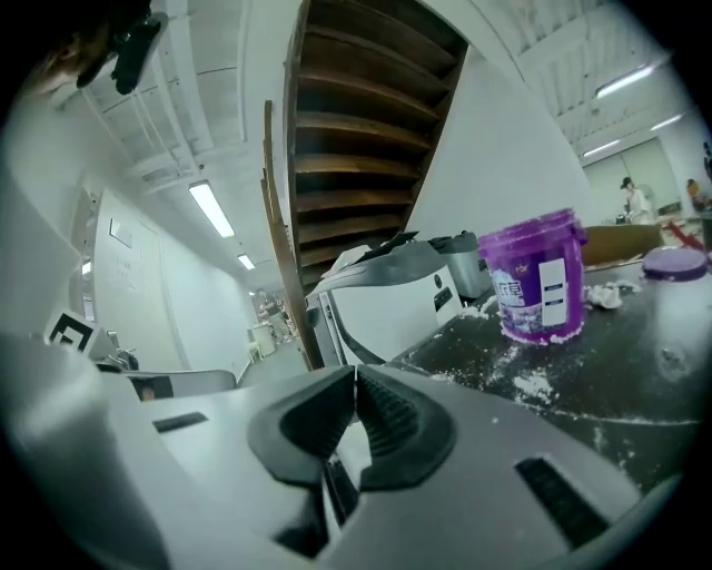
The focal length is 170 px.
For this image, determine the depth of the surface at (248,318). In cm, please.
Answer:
Approx. 400 centimetres
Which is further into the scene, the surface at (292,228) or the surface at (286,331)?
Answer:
The surface at (286,331)
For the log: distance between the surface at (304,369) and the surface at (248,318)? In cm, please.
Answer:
Approx. 273 centimetres
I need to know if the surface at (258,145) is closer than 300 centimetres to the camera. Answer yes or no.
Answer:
Yes
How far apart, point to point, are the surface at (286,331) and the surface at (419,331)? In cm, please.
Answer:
Approx. 401 centimetres
